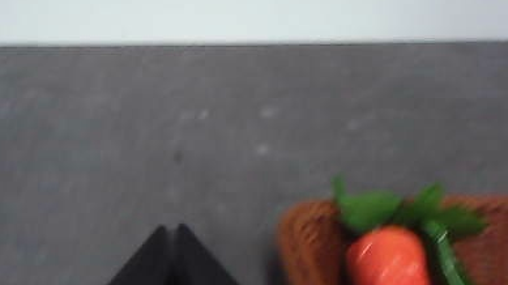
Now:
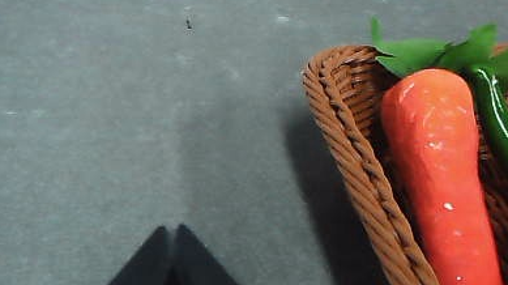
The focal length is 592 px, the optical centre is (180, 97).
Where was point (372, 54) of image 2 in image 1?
[337, 209]
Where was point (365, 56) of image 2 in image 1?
[330, 212]
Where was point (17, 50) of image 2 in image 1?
[22, 189]
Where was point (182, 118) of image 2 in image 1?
hidden
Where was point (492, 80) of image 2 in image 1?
[441, 235]
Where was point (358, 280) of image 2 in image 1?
out of view
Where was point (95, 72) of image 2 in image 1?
[94, 211]
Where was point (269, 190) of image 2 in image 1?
out of view
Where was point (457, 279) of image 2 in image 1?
out of view
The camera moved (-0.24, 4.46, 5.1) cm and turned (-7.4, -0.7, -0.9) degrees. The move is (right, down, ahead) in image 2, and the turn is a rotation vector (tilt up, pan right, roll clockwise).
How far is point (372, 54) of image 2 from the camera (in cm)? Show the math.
In image 1: (337, 209)
Lens distortion: small
Corrected for the turn = (337, 209) rotated by (7.4, 0.7, 0.9) degrees = (341, 134)
Parallax in y = 134 - 54 = 80 px
Pixels from centre = 134 - 97 = 37 px
Depth = (focal length * move down - pixels from centre * move ahead) / parallax = (592 * 4.46 - 37 * 5.1) / 80 = (2640.32 - 188.7) / 80 = 2451.62 / 80 = 30.6 cm
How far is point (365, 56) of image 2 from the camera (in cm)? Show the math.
In image 1: (330, 212)
Lens distortion: small
Corrected for the turn = (330, 212) rotated by (7.4, 0.7, 0.9) degrees = (334, 137)
Parallax in y = 137 - 56 = 81 px
Pixels from centre = 137 - 97 = 40 px
Depth = (focal length * move down - pixels from centre * move ahead) / parallax = (592 * 4.46 - 40 * 5.1) / 81 = (2640.32 - 204) / 81 = 2436.32 / 81 = 30.1 cm
